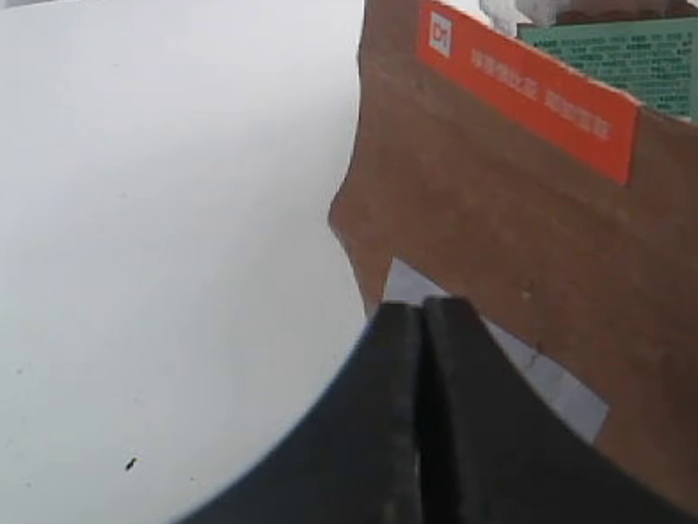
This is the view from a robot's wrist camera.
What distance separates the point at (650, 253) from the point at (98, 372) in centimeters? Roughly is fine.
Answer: 27
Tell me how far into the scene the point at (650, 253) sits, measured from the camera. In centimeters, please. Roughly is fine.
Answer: 16
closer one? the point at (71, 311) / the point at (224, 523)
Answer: point at (224, 523)
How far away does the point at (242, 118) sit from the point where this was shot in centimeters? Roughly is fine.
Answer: 49
